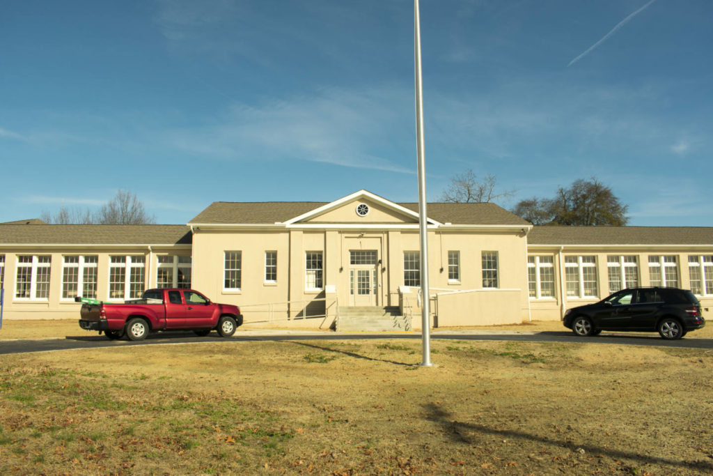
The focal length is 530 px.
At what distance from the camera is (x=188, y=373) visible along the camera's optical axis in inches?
416

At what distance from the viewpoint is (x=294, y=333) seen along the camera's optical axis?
819 inches

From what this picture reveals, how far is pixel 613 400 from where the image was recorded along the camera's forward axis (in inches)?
331

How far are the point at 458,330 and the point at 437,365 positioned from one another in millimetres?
10806

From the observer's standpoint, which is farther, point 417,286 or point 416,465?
point 417,286

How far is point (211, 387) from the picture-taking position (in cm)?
924

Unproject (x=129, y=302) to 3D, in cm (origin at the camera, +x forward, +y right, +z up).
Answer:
(1709, -726, -208)

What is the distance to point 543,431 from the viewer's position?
6.72 meters

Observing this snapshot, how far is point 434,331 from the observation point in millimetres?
21969

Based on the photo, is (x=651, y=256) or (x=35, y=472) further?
(x=651, y=256)

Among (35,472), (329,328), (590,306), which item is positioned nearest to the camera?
(35,472)

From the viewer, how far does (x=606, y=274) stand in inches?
1168

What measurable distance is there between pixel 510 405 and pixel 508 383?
1.75 m

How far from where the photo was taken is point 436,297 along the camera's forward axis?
971 inches

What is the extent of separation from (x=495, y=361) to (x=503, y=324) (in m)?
13.5

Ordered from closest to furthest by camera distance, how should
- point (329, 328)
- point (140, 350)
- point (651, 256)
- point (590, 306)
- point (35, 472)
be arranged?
1. point (35, 472)
2. point (140, 350)
3. point (590, 306)
4. point (329, 328)
5. point (651, 256)

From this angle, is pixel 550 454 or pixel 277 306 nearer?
pixel 550 454

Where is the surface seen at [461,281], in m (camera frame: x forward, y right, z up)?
(27.62, 5.46, -2.24)

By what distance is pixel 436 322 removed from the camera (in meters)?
24.6

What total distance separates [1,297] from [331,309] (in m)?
14.3

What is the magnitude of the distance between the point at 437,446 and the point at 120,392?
536cm

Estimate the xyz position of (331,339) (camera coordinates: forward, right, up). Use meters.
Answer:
(17.17, -0.82, -3.25)

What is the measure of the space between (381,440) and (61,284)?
27.1 meters
